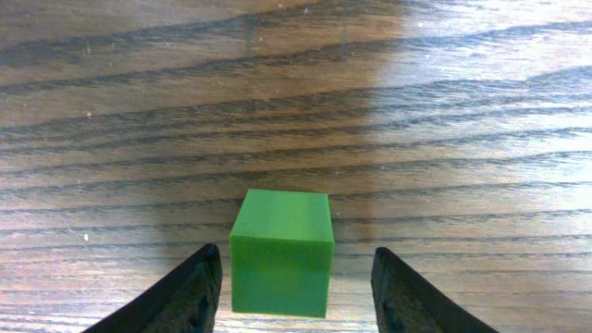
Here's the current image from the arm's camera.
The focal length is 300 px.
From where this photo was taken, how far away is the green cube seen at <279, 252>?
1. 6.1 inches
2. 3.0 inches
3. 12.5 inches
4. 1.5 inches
2. 3.0 inches
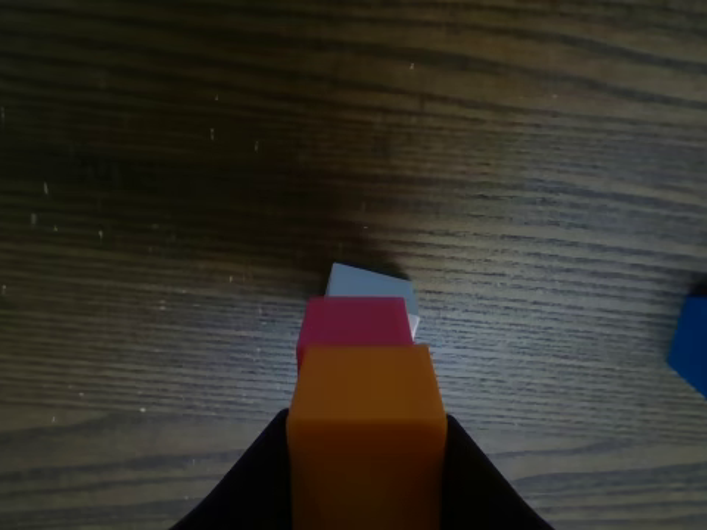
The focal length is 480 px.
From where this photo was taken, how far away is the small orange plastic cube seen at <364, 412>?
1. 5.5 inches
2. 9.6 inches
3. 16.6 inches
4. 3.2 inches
4. 3.2 inches
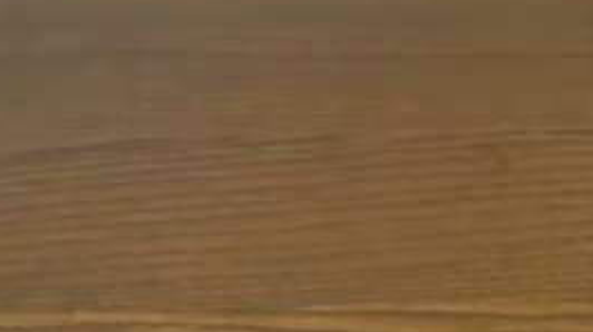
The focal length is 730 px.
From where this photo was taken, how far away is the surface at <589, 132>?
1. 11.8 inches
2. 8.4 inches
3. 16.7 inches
3. 16.7 inches
